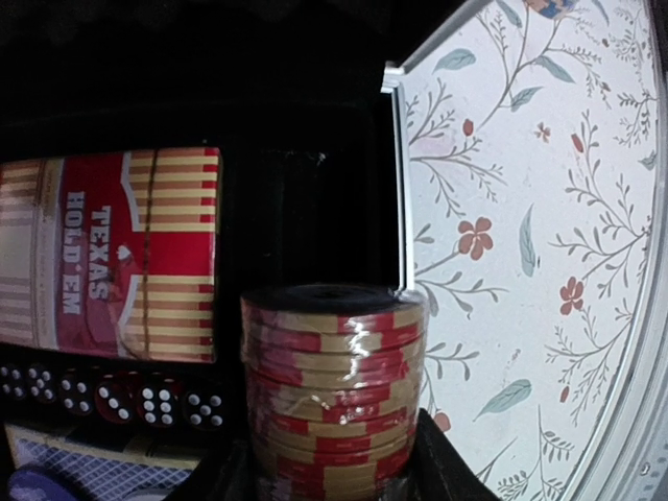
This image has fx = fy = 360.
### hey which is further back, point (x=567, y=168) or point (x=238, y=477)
Point (x=567, y=168).

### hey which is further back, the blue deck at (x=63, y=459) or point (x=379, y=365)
The blue deck at (x=63, y=459).

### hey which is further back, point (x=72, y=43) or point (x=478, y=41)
Point (x=478, y=41).

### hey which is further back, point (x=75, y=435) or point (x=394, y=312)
Point (x=75, y=435).

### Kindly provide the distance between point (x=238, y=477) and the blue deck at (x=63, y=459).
7.7 centimetres.

